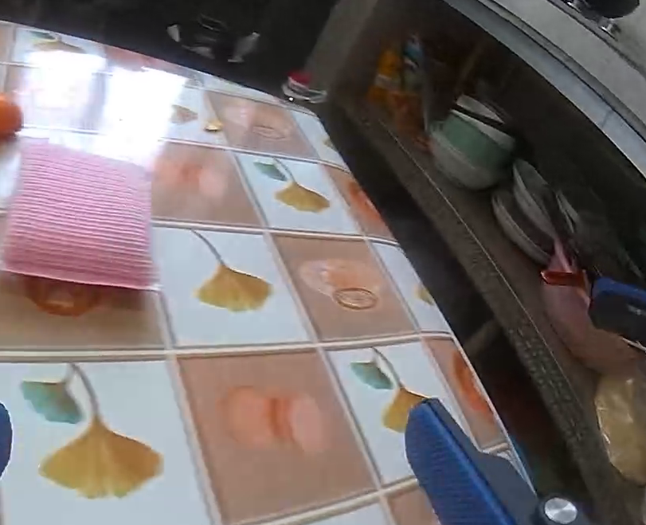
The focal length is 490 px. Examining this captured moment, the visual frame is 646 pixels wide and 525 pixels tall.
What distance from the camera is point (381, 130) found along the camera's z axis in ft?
3.309

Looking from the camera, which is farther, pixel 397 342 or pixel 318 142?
pixel 318 142

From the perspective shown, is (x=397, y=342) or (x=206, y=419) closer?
(x=206, y=419)

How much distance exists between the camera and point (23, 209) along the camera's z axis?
21.4 centimetres

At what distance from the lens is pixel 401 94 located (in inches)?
40.44

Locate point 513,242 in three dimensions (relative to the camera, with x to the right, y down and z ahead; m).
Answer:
(0.379, -0.039, 0.915)

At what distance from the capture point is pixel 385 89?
1.032 m

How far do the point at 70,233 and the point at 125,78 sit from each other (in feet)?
0.822

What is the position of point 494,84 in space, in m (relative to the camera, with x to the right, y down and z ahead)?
(0.506, -0.488, 1.265)

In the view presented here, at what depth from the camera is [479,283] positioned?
831mm

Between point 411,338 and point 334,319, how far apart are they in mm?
68

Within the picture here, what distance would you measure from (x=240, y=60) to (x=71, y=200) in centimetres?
108.5

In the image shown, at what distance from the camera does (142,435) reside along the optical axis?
0.662 ft

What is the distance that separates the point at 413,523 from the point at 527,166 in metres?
0.886

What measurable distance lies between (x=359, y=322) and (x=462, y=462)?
0.810 ft

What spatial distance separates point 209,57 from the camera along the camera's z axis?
109.9 cm

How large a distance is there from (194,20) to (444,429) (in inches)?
50.54

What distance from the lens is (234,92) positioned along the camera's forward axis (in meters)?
0.485

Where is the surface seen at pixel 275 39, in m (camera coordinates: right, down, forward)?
(-0.113, -0.654, 1.334)

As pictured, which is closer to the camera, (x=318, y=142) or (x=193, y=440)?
(x=193, y=440)

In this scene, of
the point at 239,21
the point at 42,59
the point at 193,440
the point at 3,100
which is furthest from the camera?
the point at 239,21

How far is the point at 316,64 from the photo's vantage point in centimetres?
110.8

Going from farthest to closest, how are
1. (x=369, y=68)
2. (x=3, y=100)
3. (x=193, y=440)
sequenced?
1. (x=369, y=68)
2. (x=3, y=100)
3. (x=193, y=440)
